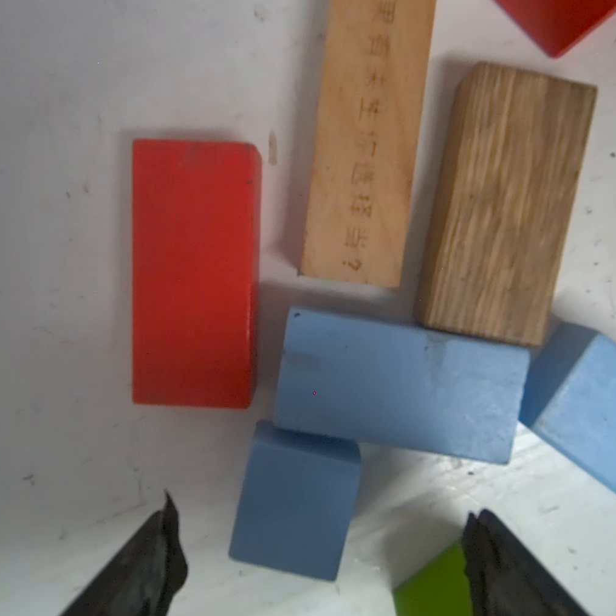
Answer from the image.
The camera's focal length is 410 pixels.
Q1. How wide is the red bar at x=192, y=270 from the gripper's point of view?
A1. 31 mm

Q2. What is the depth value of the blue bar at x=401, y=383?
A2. 102 mm

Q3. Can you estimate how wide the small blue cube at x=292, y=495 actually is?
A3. 29 mm

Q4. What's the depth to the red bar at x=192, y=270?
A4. 99 mm

